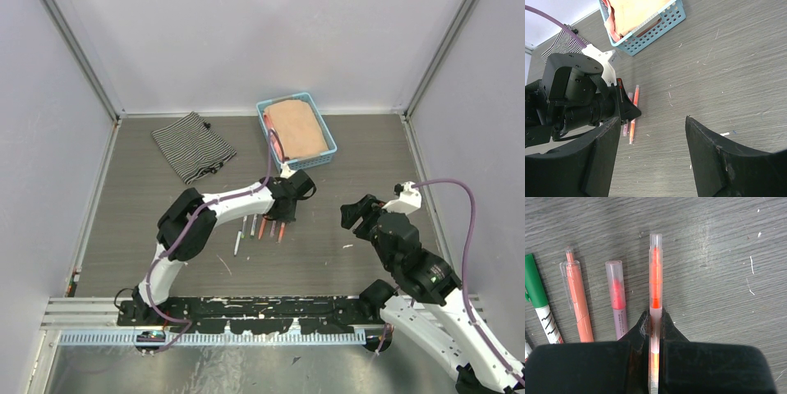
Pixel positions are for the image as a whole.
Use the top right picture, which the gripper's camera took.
Input: So is the orange pen located at (x=632, y=127) further from the camera than 50 cm, would you say? Answer in JSON.
Output: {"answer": false}
Input: depth of point (x=609, y=110)
I need it in cm. Answer in JSON.
Output: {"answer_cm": 31.0}
Input: Which of point (x=749, y=102) and point (x=667, y=39) is at the greater distance from the camera? Answer in JSON.
Output: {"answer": "point (x=667, y=39)"}
Input: the depth at point (x=668, y=13) (cm)? Answer in JSON.
Output: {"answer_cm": 39.3}
Input: At what distance from the camera does point (x=779, y=149) appear (cm)? Answer in JSON.
Output: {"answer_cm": 27.8}
